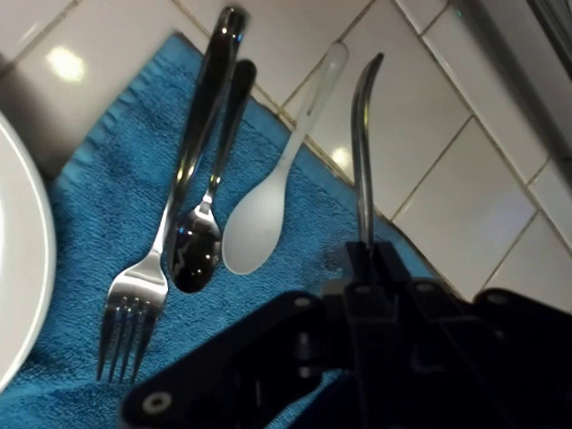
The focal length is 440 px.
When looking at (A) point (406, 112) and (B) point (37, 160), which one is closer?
(B) point (37, 160)

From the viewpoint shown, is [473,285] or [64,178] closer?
[64,178]

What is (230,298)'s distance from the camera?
0.26 m

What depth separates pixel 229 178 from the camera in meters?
0.25

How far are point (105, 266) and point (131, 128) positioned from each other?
0.07 metres

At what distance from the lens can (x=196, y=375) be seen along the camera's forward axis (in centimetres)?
9.2

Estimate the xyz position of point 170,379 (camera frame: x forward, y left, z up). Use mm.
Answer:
(91, 24, -34)

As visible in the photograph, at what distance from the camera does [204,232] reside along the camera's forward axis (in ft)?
0.81

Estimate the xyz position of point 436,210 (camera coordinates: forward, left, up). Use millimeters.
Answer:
(317, -110, 3)

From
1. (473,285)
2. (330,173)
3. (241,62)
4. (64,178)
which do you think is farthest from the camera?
(473,285)

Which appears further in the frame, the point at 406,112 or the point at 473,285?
the point at 473,285

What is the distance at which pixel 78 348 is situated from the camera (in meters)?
0.23

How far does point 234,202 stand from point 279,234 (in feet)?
0.11

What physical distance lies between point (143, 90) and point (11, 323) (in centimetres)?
12.9

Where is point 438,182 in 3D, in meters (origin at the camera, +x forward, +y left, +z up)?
(0.314, -0.110, 0.023)

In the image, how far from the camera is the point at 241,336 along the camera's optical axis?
0.345 ft

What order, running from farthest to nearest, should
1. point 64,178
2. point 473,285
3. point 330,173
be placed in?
point 473,285 > point 330,173 > point 64,178

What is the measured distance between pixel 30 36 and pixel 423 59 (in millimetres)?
230

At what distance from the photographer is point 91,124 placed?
0.735ft

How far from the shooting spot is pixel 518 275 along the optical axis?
14.19 inches

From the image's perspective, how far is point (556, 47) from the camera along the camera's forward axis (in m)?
0.42

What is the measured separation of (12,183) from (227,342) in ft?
0.49

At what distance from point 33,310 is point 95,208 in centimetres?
5.5
